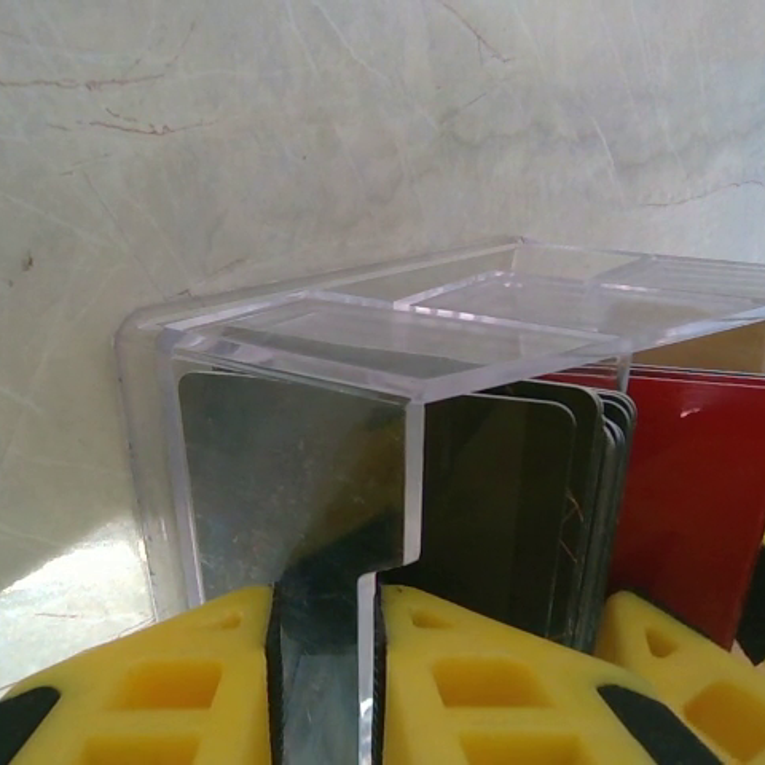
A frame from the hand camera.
Up or down in image to aim the gripper at the grey card near x=274, y=477: up
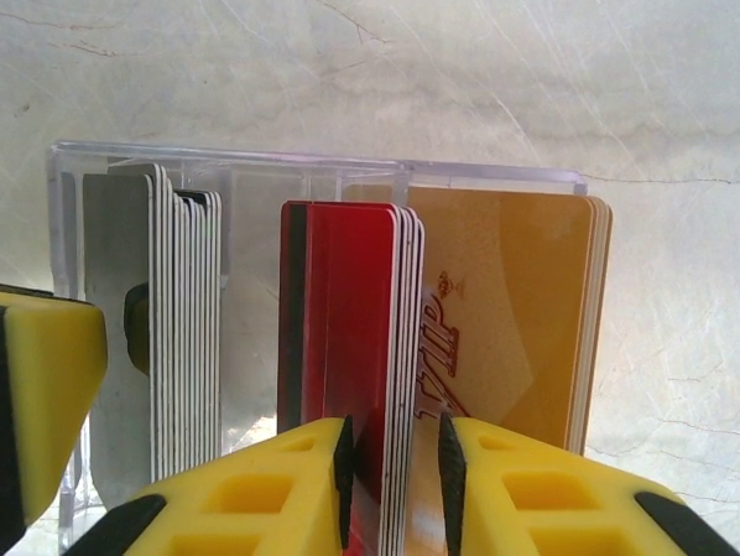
Up or down in image to aim the gripper at the credit cards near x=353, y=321: up
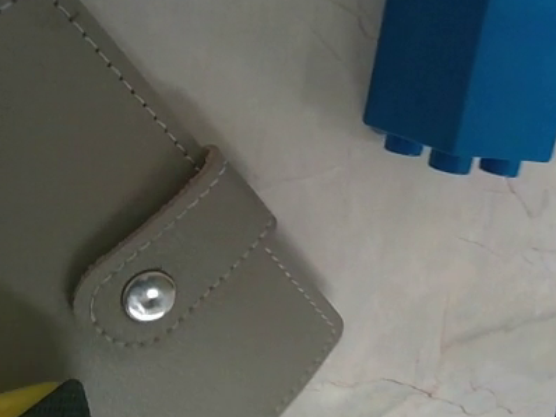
Up or down in image to aim the gripper at the closed card holder near x=18, y=191: up
